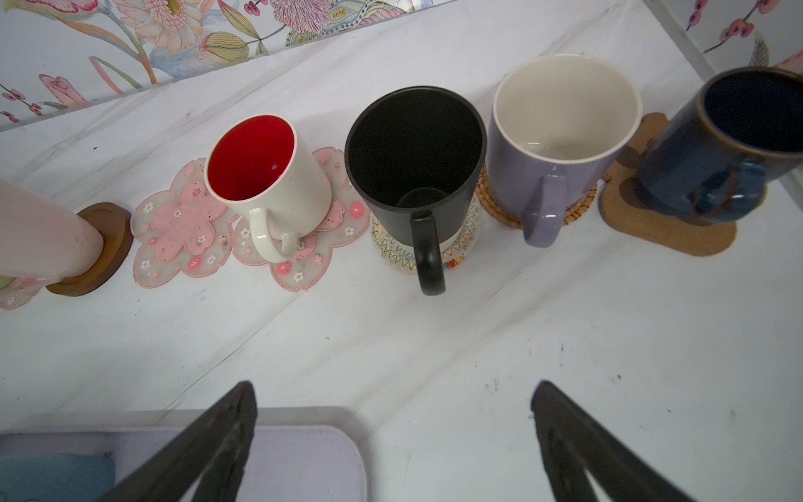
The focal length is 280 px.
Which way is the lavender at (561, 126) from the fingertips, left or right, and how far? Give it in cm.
15 to the right
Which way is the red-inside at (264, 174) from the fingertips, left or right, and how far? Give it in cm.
12 to the left
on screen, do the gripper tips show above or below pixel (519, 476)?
above
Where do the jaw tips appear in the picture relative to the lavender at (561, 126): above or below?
below
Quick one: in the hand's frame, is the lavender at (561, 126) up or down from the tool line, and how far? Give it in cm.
6 up
